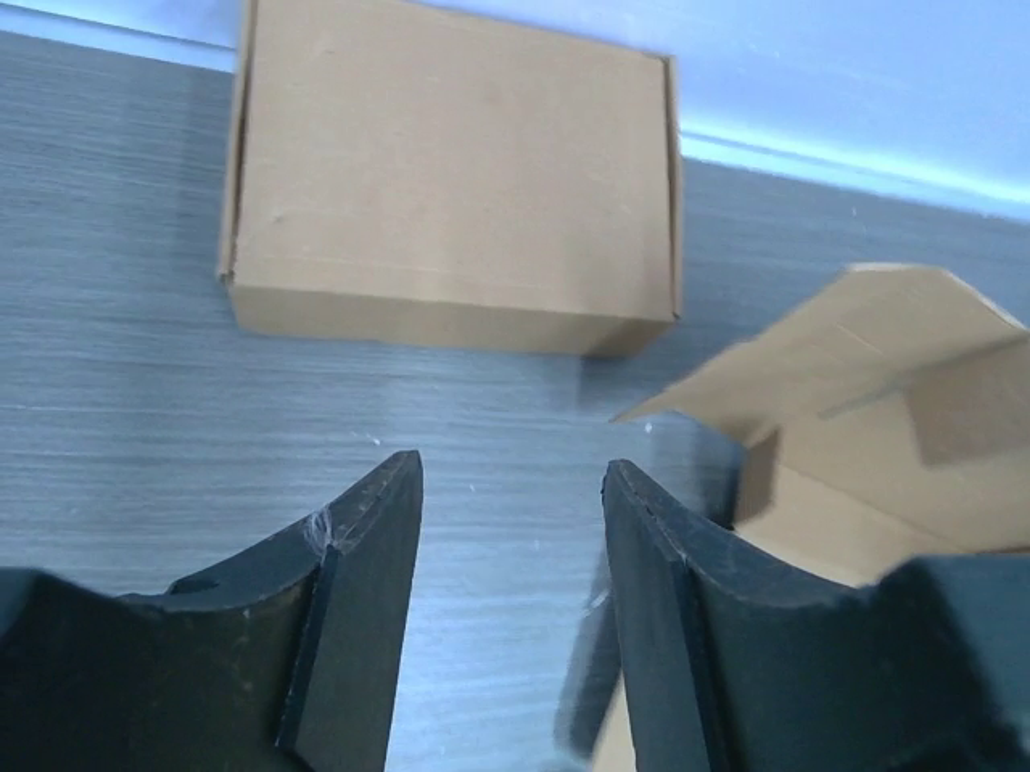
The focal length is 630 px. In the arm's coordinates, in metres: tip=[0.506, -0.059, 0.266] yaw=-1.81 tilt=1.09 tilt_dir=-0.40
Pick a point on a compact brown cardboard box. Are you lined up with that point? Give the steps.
Compact brown cardboard box: pixel (448, 177)
Spot straight below the gripper: (389, 485)
Gap right in the image: about 0.018 m
Gap up in the image: about 0.172 m
Image right, in the arm's axes = (cos(yaw), sin(yaw)) = (cos(-1.81), sin(-1.81)) = (-0.237, -0.972)
Image up, in the arm's axes = (-sin(yaw), cos(yaw)) = (0.972, -0.237)
Move = gap right * image right + gap up * image up = 0.018 * (-0.237, -0.972) + 0.172 * (0.972, -0.237) = (0.163, -0.058) m
New position = tip + move = (0.506, -0.059) + (0.163, -0.058) = (0.669, -0.117) m
Distance to move = sqrt(0.163^2 + (-0.058)^2) = 0.173 m
Lined up (within 0.02 m)? 0.173 >= 0.02, so no
